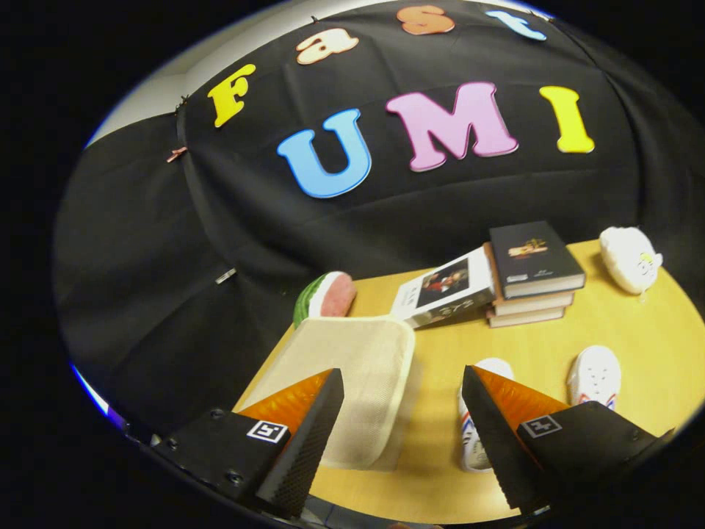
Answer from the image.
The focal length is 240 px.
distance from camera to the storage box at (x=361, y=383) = 27.3 cm.
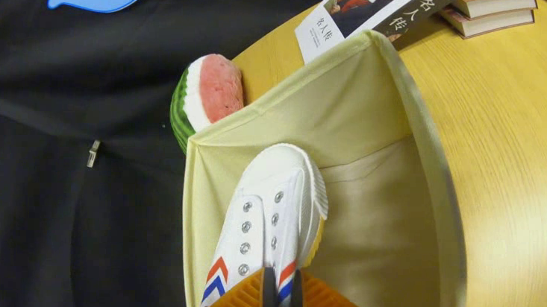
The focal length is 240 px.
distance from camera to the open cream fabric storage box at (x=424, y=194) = 22.3 cm.
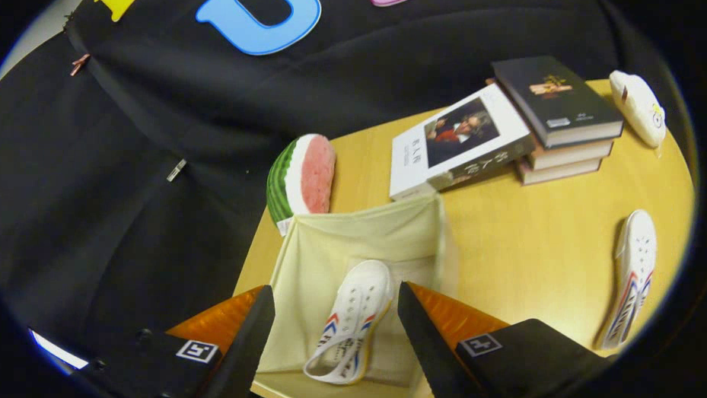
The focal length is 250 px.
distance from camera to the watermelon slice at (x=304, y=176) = 47.6 cm.
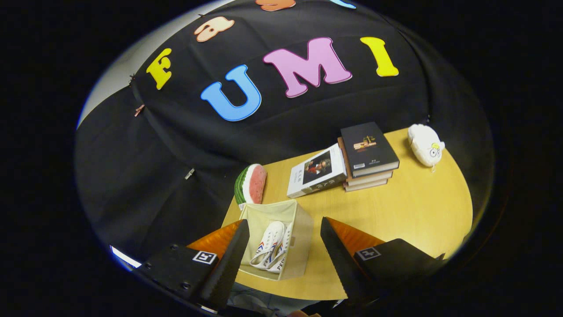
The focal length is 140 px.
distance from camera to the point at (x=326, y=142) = 82.3 cm.
